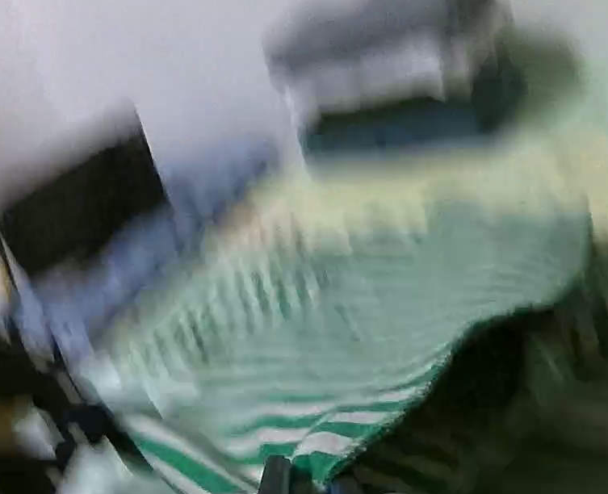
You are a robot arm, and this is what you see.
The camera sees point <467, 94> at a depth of 56 cm.
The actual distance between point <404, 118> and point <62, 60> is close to 85 cm.
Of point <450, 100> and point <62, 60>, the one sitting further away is point <62, 60>.
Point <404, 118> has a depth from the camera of 60 cm.
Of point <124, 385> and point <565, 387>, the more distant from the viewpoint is point <124, 385>.
